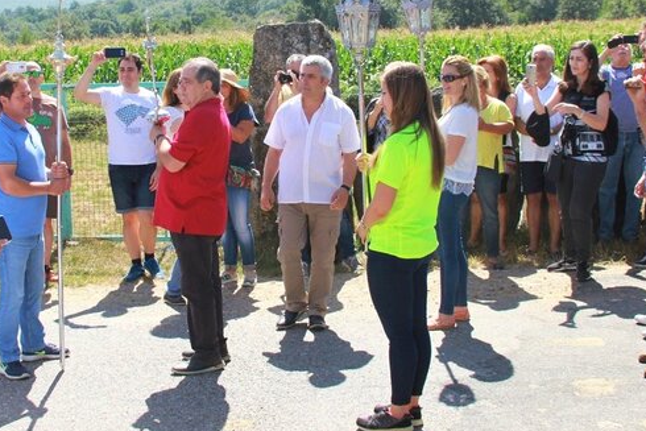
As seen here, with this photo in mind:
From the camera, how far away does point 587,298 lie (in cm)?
820

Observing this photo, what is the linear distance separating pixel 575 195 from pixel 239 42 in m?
29.5

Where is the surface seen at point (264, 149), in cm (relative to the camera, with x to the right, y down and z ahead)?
(-60, -67, 1015)

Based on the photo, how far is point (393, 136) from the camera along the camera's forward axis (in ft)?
17.7

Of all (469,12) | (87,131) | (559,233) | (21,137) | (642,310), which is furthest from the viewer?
(469,12)

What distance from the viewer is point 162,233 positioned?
1107cm

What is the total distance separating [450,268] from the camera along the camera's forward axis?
24.3ft

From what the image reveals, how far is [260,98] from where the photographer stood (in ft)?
34.6

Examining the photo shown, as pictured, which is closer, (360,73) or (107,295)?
(360,73)

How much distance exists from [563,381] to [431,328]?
1287mm

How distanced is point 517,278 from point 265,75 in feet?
11.2

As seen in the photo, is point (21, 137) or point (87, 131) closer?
point (21, 137)

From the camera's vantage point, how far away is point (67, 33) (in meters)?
53.3

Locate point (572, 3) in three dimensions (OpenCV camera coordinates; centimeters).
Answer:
(1718, -1469, 7034)

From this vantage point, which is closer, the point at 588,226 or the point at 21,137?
the point at 21,137

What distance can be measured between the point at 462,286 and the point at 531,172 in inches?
93.6

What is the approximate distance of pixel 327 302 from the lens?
327 inches

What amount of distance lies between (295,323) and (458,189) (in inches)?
62.6

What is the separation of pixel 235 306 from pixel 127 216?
1.49 meters

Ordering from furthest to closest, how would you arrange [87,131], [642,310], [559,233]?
[87,131] → [559,233] → [642,310]

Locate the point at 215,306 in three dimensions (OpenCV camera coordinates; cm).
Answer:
(-72, 61, 668)

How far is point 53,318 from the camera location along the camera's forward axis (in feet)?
26.7

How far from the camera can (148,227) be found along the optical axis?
29.6 ft
